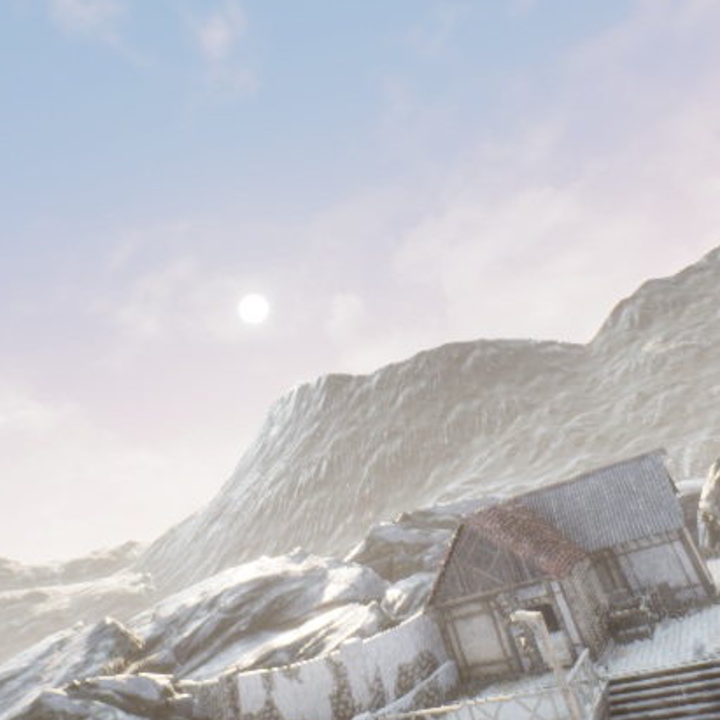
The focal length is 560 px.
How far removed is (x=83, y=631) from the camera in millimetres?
32610

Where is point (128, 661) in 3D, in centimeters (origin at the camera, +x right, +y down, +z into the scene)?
(-1229, 1571, 3223)

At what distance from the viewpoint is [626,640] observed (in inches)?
898

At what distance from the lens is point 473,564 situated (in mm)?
24394

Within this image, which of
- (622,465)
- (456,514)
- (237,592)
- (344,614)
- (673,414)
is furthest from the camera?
(673,414)

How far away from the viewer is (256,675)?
78.1 feet

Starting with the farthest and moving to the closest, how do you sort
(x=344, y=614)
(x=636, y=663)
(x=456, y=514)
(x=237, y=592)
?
(x=456, y=514) → (x=237, y=592) → (x=344, y=614) → (x=636, y=663)

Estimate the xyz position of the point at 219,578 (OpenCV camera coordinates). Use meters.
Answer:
(-9.57, 14.62, 40.66)

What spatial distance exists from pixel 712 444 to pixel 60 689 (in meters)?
67.5

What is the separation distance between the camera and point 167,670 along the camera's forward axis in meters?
31.4

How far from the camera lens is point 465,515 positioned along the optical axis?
24.3m

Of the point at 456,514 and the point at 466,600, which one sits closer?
the point at 466,600

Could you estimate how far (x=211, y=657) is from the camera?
31912 millimetres

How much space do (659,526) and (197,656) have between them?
24257 mm

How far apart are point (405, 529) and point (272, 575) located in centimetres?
1140

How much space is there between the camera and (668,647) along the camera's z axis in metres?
21.1

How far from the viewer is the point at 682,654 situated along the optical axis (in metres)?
20.0

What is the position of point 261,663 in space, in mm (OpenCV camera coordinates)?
(-4637, 14067, 28684)

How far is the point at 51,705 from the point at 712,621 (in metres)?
25.3

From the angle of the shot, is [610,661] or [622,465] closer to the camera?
[610,661]

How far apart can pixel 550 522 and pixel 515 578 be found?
20.1ft

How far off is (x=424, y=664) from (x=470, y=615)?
102 inches

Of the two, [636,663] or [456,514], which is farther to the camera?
[456,514]
